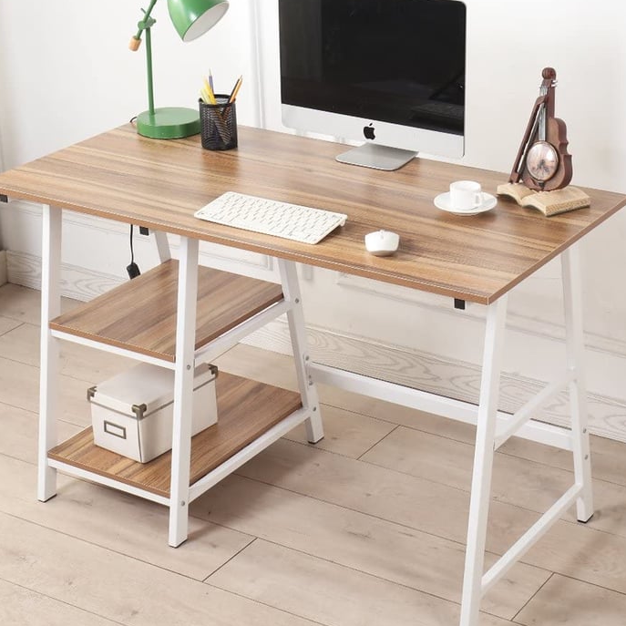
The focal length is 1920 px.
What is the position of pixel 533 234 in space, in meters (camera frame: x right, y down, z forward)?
(0.42, -0.15, 3.67)

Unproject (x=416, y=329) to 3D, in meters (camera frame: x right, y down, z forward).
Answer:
(0.28, 0.04, 5.15)

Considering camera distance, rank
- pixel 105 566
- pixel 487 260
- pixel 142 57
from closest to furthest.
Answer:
pixel 487 260 < pixel 105 566 < pixel 142 57

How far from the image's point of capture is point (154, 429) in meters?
4.34

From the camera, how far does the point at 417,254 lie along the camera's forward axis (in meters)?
3.55

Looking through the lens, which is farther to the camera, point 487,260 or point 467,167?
point 467,167

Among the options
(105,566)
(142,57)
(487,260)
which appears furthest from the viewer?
(142,57)

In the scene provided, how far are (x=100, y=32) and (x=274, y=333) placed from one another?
1016 millimetres

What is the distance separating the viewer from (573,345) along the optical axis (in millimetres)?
4077

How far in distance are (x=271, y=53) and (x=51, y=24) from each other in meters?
0.92

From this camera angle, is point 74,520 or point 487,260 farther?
point 74,520

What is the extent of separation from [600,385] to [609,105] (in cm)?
77

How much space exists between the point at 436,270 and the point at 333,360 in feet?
6.55

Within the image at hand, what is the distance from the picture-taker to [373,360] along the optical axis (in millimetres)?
5316

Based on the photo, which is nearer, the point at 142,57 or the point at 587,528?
the point at 587,528

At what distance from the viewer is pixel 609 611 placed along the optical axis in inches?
153

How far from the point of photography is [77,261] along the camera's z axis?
243 inches

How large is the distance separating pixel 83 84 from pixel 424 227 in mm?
2278

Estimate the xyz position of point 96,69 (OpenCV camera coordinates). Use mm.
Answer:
(-644, -723, 5686)

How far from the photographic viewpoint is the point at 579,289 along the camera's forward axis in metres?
4.00

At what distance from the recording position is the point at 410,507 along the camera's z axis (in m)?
4.45

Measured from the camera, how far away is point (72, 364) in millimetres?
5534

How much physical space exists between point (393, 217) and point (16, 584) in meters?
1.12
